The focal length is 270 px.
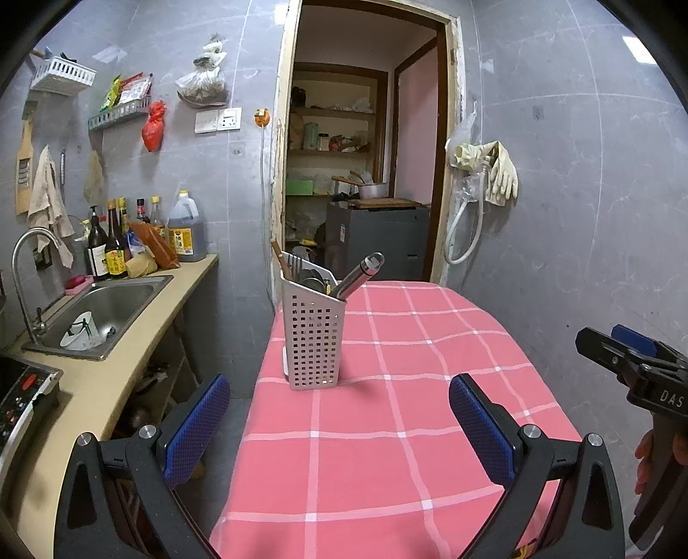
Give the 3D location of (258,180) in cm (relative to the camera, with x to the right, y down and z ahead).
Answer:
(-28.8, -42.1, 84.1)

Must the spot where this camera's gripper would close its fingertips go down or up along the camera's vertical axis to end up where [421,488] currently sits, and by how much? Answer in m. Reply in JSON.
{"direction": "down", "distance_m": 0.153}

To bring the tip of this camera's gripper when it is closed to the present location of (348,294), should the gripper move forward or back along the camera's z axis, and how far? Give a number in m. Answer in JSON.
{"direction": "forward", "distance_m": 0.169}

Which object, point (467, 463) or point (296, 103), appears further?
point (296, 103)

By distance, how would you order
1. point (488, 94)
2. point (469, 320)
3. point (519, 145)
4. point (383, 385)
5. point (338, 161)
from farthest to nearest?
point (338, 161)
point (488, 94)
point (519, 145)
point (469, 320)
point (383, 385)

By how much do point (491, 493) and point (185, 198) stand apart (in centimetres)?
104.3

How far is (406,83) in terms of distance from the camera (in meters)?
1.476

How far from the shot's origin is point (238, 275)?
969mm

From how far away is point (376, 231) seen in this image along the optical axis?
4.537ft

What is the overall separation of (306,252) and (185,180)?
1240mm

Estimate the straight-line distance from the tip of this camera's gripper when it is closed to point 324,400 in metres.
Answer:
0.230

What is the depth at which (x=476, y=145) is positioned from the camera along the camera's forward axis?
31.64 inches

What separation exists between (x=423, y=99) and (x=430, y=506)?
1.941 metres

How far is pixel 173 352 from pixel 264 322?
411 mm

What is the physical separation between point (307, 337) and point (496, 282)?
2.997ft

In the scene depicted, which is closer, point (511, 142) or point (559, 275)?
point (559, 275)

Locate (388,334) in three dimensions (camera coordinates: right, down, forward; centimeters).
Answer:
(9.5, 6.8, 50.5)

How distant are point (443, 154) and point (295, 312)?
1.062 metres

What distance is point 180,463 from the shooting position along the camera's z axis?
0.061 metres

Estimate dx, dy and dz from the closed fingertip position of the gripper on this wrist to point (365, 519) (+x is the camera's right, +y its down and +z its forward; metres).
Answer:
(0.023, 0.162, 0.044)

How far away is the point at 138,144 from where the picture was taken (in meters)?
0.652

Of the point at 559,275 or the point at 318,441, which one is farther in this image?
the point at 559,275

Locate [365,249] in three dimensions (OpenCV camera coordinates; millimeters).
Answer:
(136, -269, 1409)

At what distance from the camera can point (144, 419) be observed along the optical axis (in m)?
0.575

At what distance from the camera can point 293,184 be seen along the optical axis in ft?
6.309

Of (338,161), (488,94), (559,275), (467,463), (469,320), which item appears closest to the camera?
(467,463)

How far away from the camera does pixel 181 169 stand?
2.450 ft
